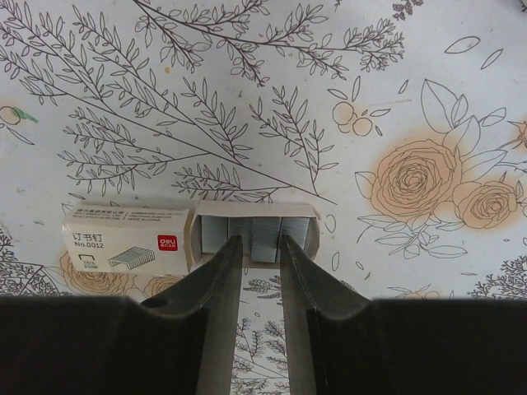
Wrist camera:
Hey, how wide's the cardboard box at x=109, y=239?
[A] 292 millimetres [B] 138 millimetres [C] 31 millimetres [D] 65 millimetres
C
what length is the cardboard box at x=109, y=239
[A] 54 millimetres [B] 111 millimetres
A
